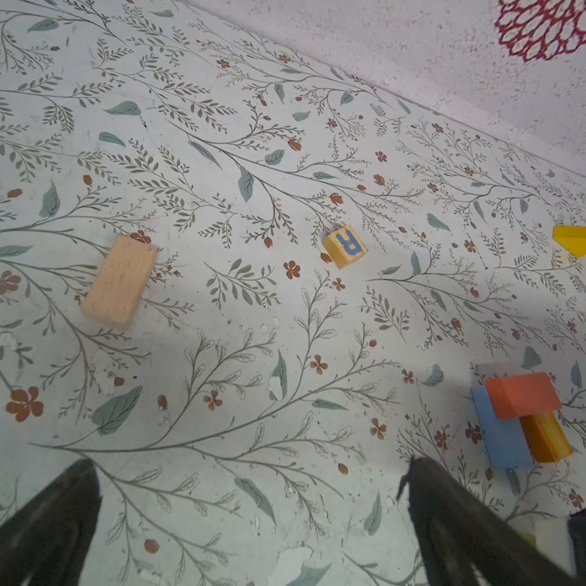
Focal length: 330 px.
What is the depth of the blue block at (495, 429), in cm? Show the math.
Physical span ~ 3.3 cm
Edge pixels: (482, 433), (520, 422)
Span in pixels = sqrt((520 - 482)**2 + (433 - 422)**2) = 40 px
Depth = focal length * physical span / span in pixels = 330 * 3.3 / 40 = 27.2 cm
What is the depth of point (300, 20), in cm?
45.7
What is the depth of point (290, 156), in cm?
35.1
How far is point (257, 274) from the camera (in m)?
0.28
